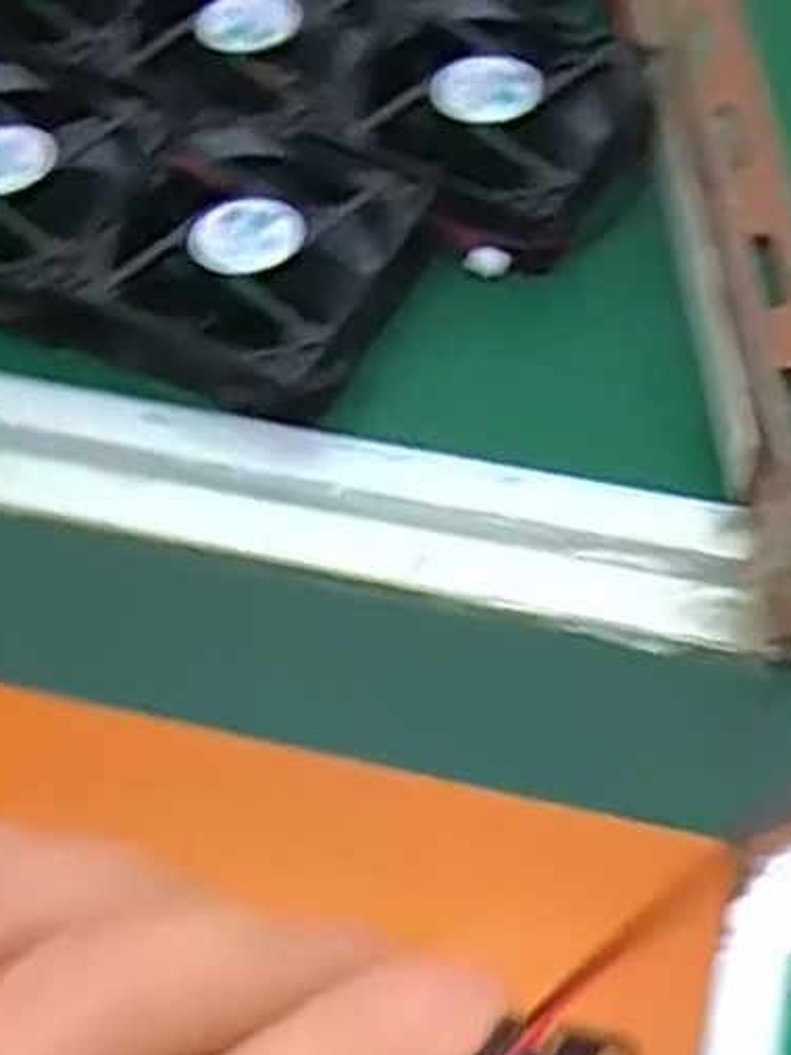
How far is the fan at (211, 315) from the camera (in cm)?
39.6
